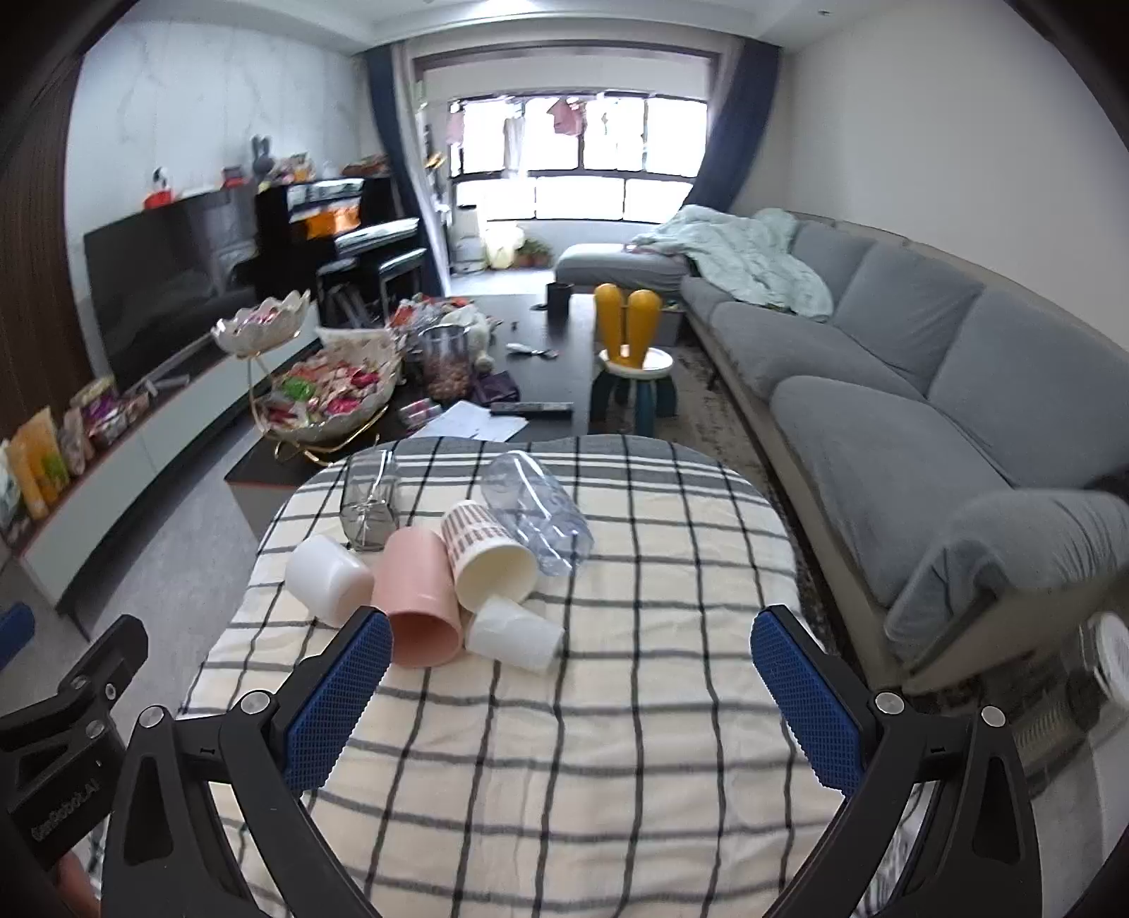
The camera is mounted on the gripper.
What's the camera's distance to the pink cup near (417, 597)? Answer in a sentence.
The depth is 288 millimetres.
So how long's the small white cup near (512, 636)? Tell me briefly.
66 millimetres.
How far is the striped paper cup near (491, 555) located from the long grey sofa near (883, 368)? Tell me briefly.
Around 1464 millimetres, point to point.
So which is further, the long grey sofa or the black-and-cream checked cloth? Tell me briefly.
Farther: the long grey sofa
